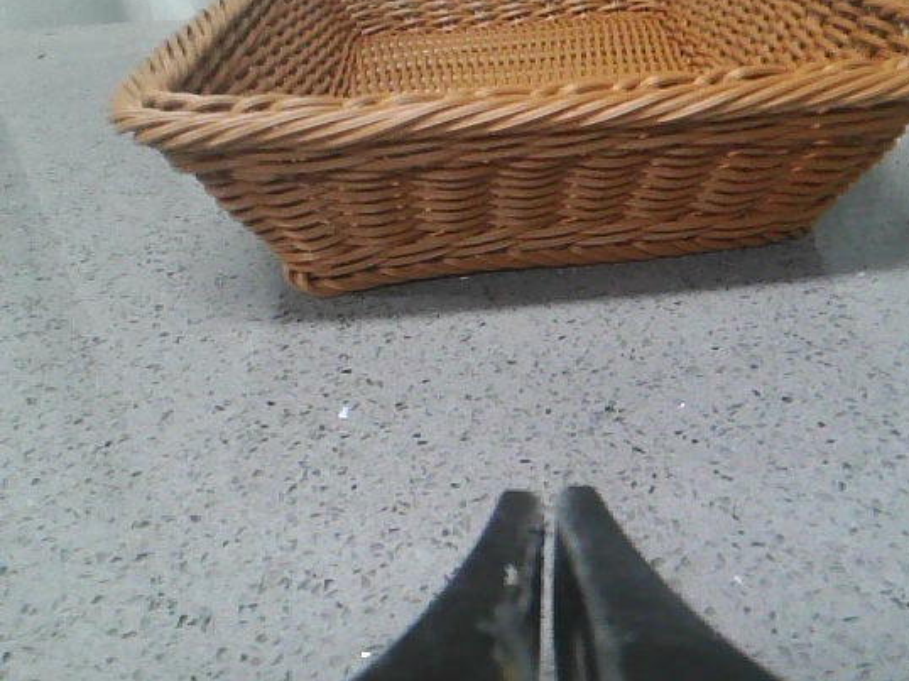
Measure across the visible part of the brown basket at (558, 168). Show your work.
True size ≈ 19.9 cm
Opposite edges: (132, 137), (898, 137)
Size in the image = 898 − 132 = 766 px
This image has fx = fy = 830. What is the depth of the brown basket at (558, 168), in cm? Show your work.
Distance from the camera = focal length × true size ÷ size in the image = 830 × 19.9 ÷ 766 = 21.6 cm
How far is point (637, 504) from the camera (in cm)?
18.5
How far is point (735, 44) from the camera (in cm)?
36.5
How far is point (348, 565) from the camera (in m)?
0.174
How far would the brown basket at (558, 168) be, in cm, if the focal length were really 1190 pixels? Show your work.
Distance from the camera = focal length × true size ÷ size in the image = 1190 × 19.9 ÷ 766 = 30.9 cm
